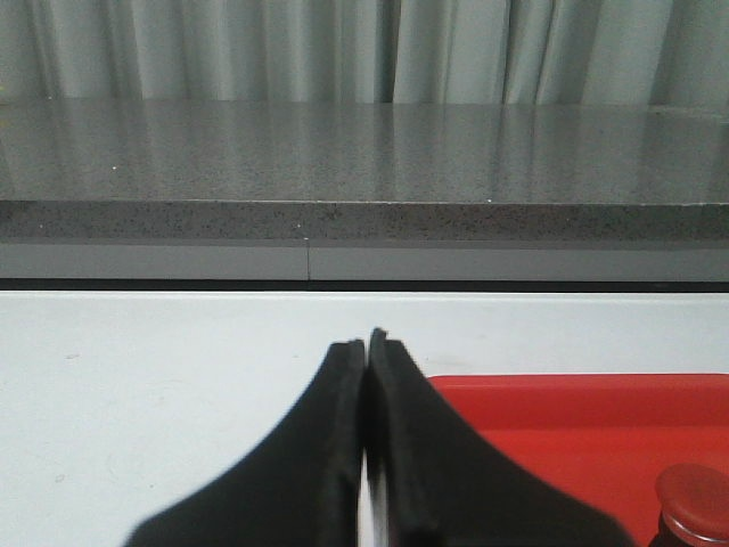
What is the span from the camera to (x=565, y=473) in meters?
0.35

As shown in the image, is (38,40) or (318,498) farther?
(38,40)

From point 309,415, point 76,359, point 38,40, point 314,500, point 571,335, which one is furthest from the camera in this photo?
point 38,40

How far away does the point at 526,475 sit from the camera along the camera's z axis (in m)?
0.07

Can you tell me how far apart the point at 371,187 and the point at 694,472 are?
1.275ft

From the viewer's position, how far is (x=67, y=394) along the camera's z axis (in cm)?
41.0

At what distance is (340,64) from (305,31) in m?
0.10

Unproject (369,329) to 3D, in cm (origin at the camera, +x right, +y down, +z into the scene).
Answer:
(0.4, 7.3, 50.0)

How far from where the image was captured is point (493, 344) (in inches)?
18.94

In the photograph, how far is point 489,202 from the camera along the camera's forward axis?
20.87 inches

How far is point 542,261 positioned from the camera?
564mm

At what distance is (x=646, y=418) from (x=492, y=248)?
217 mm

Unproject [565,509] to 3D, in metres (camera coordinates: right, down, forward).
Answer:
(0.022, 0.029, 0.063)

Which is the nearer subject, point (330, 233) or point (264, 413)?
point (264, 413)

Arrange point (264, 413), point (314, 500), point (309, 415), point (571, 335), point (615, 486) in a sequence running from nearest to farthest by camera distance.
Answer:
point (314, 500) → point (309, 415) → point (615, 486) → point (264, 413) → point (571, 335)

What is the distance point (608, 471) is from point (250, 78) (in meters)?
0.94

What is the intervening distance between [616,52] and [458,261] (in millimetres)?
771

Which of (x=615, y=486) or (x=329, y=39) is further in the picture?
(x=329, y=39)

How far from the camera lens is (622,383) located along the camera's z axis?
0.38m

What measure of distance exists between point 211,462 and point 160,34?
909 mm

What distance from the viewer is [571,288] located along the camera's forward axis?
22.83 inches

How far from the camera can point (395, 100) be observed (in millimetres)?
1107

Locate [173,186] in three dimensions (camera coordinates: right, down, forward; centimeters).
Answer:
(-19.3, -6.2, 56.4)
